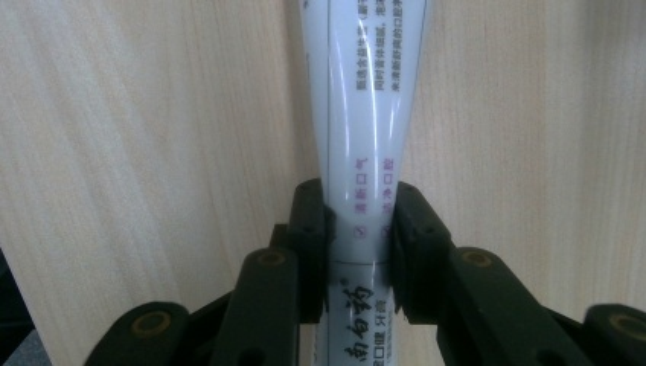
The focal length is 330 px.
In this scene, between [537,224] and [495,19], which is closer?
[495,19]

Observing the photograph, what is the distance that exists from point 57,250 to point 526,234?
17.5cm

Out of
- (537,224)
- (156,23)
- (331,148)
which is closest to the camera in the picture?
(331,148)

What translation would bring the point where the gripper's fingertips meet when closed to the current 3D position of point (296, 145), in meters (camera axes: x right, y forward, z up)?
(-0.018, 0.001, 0.019)

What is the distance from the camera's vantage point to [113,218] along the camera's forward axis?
115 mm

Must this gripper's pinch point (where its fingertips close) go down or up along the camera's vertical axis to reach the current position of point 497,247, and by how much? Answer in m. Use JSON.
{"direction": "down", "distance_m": 0.019}

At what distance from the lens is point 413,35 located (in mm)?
73

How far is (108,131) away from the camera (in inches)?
4.21

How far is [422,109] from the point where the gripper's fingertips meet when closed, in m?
0.04

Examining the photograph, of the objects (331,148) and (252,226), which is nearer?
(331,148)

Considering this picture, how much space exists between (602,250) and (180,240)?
16.8 cm

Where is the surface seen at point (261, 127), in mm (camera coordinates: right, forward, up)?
(-20, 111, 19)

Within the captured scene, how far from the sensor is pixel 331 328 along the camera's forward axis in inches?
3.34

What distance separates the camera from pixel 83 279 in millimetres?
119

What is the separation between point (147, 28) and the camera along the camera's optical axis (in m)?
0.10

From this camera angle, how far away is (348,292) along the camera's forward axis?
0.08 metres

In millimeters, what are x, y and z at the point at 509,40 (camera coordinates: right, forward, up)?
(63, 111, 48)

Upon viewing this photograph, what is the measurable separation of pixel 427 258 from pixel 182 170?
0.08 meters

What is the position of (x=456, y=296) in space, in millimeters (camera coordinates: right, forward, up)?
(26, 63, -22)

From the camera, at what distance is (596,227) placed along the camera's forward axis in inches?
5.23

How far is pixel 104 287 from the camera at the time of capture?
0.12m

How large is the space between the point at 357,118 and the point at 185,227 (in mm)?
78

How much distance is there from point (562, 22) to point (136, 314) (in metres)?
0.15

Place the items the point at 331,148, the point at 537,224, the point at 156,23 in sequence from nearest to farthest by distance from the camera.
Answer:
the point at 331,148 < the point at 156,23 < the point at 537,224

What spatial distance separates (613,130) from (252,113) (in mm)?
132

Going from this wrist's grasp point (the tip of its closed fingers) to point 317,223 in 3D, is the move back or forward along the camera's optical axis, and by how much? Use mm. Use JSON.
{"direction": "back", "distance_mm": 37}

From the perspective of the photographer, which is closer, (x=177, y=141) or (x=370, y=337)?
(x=370, y=337)
